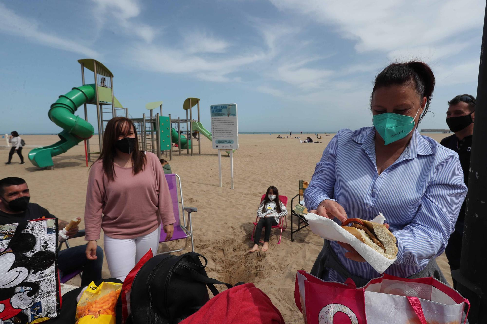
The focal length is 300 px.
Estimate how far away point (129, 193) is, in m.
1.60
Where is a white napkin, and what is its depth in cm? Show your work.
Pixel: (348, 238)
Endpoints: (306, 215), (392, 263)
Span in pixels = sqrt((392 - 306)**2 + (263 - 215)**2) = 98 px
Physical span ~ 25.8 cm
Depth = focal length * physical span / span in pixels = 300 * 25.8 / 98 = 79.0 cm
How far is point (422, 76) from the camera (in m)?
0.97
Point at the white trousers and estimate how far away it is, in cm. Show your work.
Pixel: (128, 252)
Endpoints: (108, 263), (160, 234)
Span in pixels = sqrt((160 - 108)**2 + (263 - 234)**2) = 60 px
Physical span ~ 32.8 cm
Depth = focal length * physical span / span in pixels = 300 * 32.8 / 60 = 164.0 cm
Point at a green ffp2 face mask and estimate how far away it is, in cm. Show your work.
Pixel: (393, 126)
Endpoints: (374, 127), (414, 124)
Span in pixels = sqrt((414 - 374)**2 + (127 - 124)**2) = 40 px
Physical span ~ 13.0 cm
Depth = focal length * physical span / span in pixels = 300 * 13.0 / 40 = 97.5 cm
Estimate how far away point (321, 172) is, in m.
1.08
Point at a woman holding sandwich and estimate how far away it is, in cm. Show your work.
Pixel: (389, 182)
Endpoints: (374, 277), (409, 63)
Span in pixels = sqrt((409 - 374)**2 + (277 - 63)**2) = 217 px
Physical span ~ 69.0 cm
Depth = focal length * physical span / span in pixels = 300 * 69.0 / 217 = 95.4 cm
